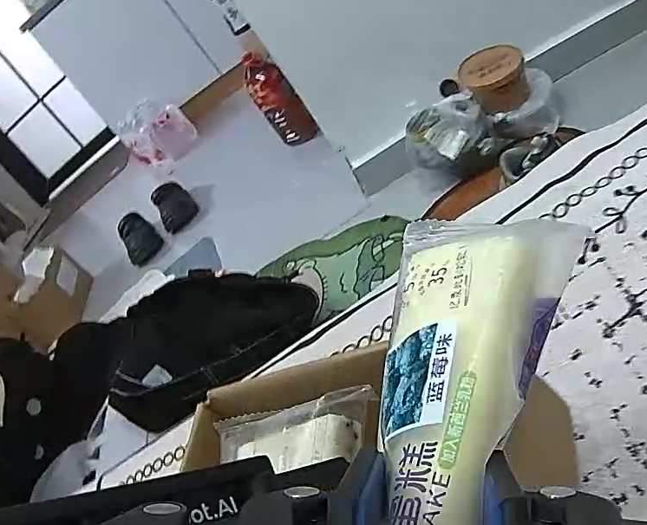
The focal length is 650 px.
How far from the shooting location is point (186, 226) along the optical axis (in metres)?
1.850

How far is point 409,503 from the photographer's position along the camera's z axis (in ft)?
0.392

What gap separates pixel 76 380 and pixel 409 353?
4.424 ft

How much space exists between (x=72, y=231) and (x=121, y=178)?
0.302 metres

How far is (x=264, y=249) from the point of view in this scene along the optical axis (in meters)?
1.507

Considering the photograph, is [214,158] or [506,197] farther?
[214,158]

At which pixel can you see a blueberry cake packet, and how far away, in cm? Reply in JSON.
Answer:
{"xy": [467, 361], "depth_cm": 12.8}

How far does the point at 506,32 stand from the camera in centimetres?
126.6

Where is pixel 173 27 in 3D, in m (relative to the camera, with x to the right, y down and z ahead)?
(-0.582, -0.874, 2.273)

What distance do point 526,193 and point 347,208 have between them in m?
1.011

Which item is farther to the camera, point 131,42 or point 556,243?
point 131,42

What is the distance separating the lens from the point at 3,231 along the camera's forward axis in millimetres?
2864

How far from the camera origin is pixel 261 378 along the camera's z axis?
0.299 metres

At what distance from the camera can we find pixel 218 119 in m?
2.290

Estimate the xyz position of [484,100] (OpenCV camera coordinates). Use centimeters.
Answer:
(29.8, -31.3, 118.3)

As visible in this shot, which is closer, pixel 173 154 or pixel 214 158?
pixel 214 158

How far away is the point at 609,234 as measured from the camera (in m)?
0.339

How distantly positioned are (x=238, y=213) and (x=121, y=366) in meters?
0.707
